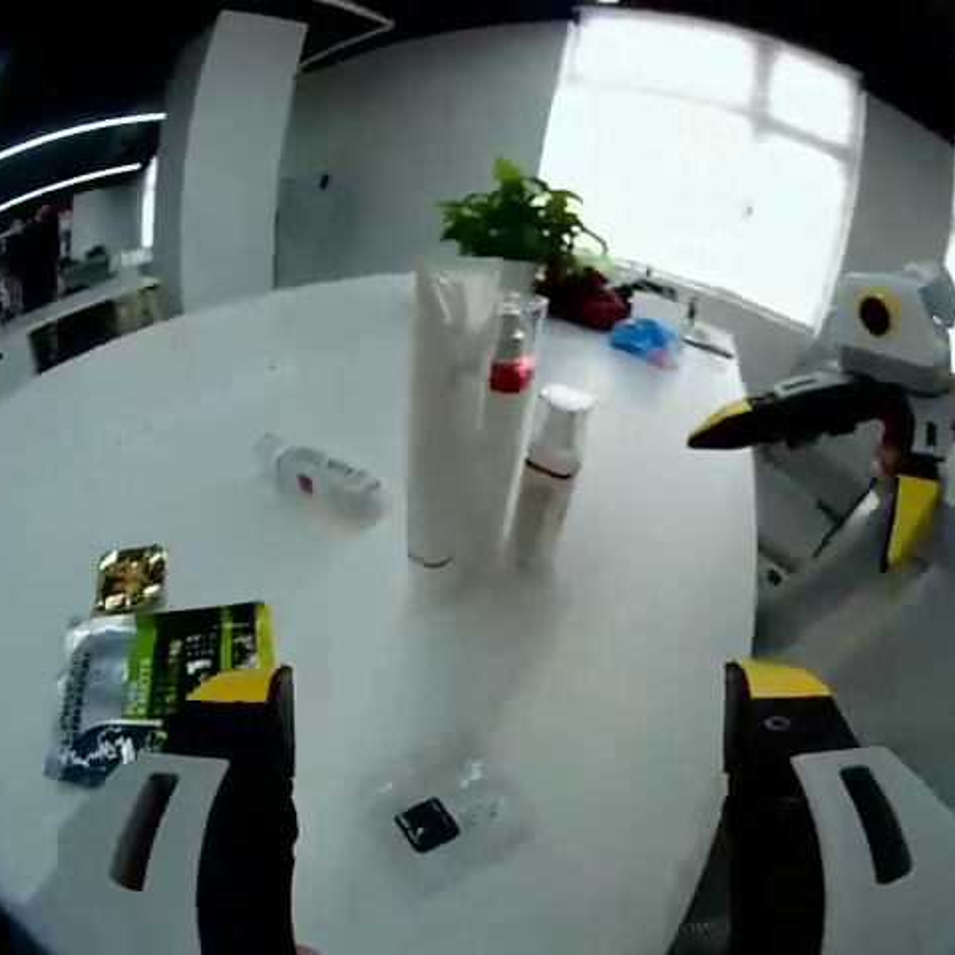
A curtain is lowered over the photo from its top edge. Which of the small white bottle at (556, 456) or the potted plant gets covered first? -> the potted plant
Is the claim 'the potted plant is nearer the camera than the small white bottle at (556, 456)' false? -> yes
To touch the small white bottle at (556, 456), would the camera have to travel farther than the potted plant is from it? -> no
